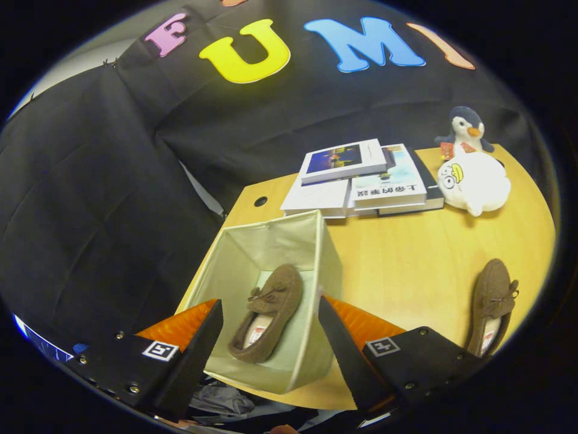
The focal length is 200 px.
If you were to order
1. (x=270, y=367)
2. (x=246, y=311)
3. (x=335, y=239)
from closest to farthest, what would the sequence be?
(x=270, y=367)
(x=246, y=311)
(x=335, y=239)

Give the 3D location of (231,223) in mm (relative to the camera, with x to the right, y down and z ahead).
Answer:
(-221, 30, 740)

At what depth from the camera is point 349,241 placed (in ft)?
1.394

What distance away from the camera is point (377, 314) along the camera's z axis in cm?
27.6

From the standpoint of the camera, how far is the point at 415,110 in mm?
490

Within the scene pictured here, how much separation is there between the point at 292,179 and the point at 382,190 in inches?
16.86

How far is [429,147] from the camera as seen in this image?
57.4cm

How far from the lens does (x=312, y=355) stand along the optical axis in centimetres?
15.6

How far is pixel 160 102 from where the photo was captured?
620 millimetres

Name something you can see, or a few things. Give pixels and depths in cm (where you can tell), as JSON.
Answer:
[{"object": "wooden table", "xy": [409, 264], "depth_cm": 31.5}, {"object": "pale fabric storage box", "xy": [318, 264]}, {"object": "penguin", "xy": [464, 132]}]

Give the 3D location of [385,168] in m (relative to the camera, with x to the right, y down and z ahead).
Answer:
(0.236, -0.135, 0.427)

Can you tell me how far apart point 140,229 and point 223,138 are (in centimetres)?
58.9

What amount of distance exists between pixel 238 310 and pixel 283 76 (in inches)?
31.86

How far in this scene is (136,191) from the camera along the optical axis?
66.6 centimetres

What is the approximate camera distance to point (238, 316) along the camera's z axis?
323 millimetres

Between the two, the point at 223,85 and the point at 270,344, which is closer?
the point at 270,344

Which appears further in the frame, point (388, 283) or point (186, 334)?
point (388, 283)

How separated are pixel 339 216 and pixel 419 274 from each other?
0.748 ft
